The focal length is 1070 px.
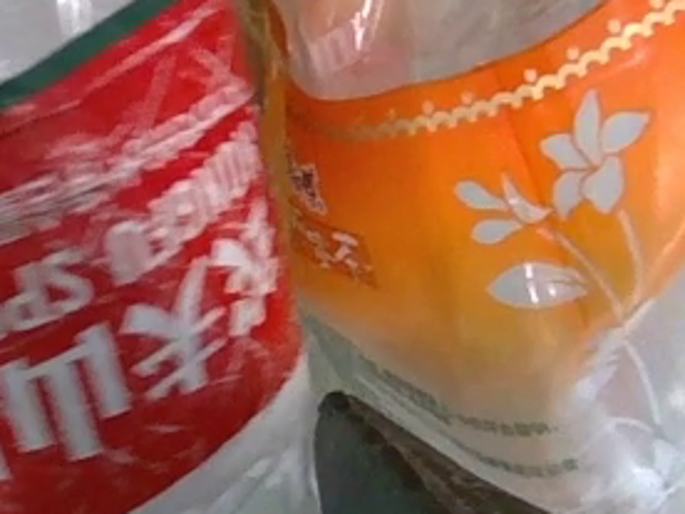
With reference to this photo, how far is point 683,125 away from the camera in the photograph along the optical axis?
0.11m

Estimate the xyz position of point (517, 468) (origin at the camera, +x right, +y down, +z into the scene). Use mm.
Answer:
(20, 25, 133)

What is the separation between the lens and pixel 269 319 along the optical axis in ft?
0.38

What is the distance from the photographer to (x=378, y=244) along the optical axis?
12.1 cm

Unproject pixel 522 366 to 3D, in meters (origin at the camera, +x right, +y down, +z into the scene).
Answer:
(0.018, 0.012, 0.120)

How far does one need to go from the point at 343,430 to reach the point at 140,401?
0.04 meters

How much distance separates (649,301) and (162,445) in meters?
0.05

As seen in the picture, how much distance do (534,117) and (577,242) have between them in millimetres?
13

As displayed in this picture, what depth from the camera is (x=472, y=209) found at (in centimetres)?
11.3

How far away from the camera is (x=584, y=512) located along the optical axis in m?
0.14

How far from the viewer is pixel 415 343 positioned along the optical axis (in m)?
0.13

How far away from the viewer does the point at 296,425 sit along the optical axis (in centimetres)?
12.5

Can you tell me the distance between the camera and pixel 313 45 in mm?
119

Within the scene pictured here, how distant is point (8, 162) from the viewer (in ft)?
0.29

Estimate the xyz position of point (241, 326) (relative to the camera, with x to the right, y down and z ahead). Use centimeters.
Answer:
(-1.1, 0.7, 11.0)
